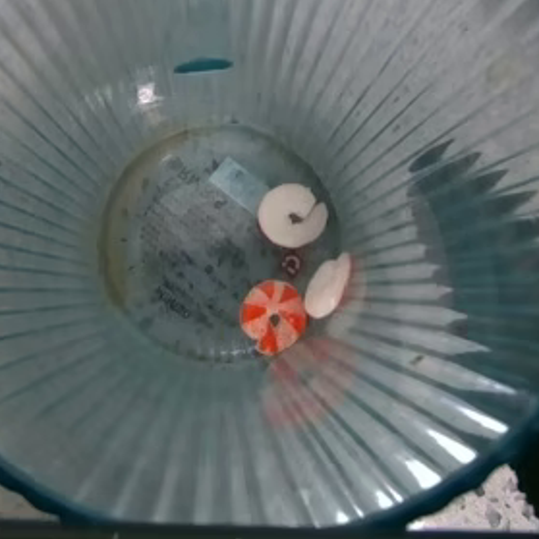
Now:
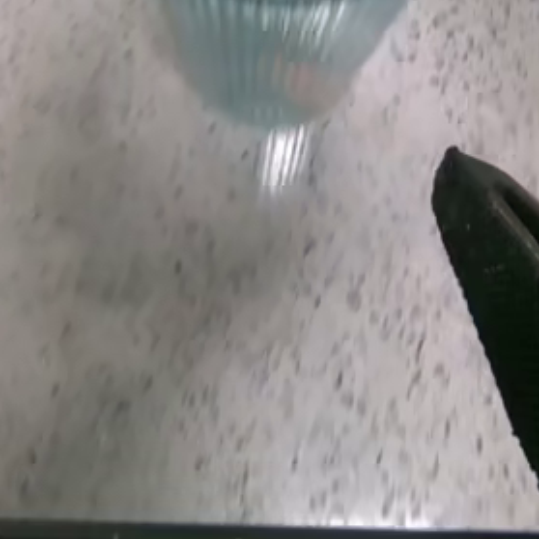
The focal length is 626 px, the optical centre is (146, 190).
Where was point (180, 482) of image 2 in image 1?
out of view
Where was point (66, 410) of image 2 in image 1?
out of view
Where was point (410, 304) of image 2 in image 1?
out of view
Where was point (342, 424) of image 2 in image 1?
out of view
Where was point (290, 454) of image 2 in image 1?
out of view
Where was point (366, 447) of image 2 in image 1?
out of view
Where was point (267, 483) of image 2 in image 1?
out of view
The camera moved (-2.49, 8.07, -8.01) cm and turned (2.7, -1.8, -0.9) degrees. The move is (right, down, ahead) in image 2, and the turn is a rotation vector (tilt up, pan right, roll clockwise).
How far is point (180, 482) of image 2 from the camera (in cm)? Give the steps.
Match in image 1: out of view, so can't triangulate
Depth by eye: about 21.8 cm
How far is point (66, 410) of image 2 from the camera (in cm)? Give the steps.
Match in image 1: out of view, so can't triangulate
Depth by eye: about 22.8 cm
